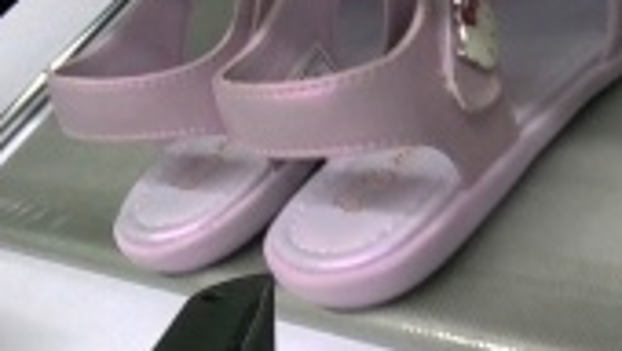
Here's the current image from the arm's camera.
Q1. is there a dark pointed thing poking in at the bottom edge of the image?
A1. Yes, there is.

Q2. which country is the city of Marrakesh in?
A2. Marrakesh is in Morocco.

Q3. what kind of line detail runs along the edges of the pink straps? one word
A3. Stitching

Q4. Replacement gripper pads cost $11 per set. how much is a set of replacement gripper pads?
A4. A set of replacement gripper pads costs $11.

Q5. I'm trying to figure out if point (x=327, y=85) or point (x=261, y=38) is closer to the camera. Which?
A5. point (x=327, y=85)

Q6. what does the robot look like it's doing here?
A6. It looks like the gripper is reaching toward a pair of pink sandals, maybe to pick up or move them.

